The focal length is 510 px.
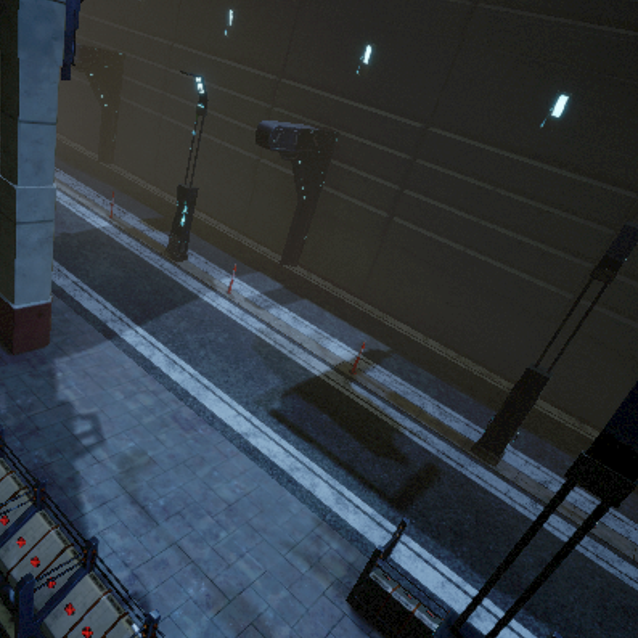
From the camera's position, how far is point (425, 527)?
9809 mm

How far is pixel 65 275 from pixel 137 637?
1097 centimetres

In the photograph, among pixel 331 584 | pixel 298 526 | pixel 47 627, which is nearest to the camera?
pixel 47 627

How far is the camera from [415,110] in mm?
16884

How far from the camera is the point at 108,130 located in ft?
79.7

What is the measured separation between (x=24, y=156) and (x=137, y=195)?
13994 mm

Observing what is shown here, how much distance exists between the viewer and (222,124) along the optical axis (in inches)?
821

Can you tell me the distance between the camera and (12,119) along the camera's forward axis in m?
8.32

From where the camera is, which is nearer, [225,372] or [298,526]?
[298,526]

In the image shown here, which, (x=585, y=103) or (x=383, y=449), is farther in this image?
(x=585, y=103)

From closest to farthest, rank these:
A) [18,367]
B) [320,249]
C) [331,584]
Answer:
[331,584] → [18,367] → [320,249]

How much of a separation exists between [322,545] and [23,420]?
5826 mm

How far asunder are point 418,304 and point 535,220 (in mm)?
4282

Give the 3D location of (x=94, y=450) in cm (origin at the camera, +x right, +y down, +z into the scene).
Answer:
(-406, 238, 864)

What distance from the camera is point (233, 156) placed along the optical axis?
2085cm

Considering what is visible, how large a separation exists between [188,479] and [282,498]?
5.71 ft

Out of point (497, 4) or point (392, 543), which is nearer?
point (392, 543)

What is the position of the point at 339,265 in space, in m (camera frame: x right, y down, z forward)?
(0.65, -1.88, 19.39)

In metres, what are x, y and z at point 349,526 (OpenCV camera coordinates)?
(0.51, 3.75, 9.19)

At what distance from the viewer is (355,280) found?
19129 mm

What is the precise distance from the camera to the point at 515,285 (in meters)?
16.1

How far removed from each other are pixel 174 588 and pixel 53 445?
3.43 meters

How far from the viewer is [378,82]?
17.3 meters
